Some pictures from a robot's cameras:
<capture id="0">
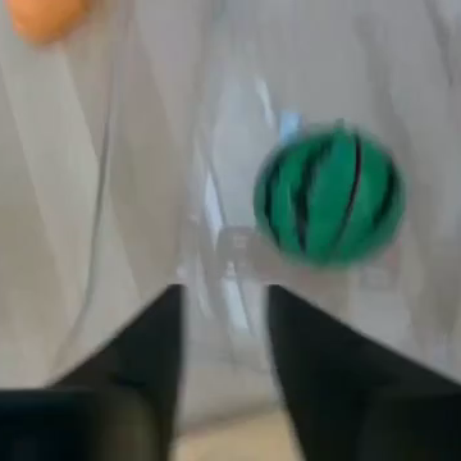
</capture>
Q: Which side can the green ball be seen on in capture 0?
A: right
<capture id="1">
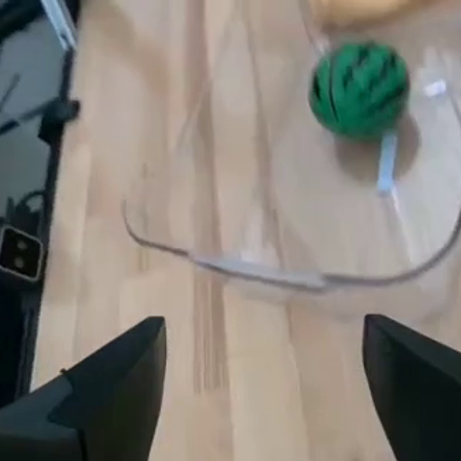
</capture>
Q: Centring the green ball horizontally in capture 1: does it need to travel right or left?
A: left
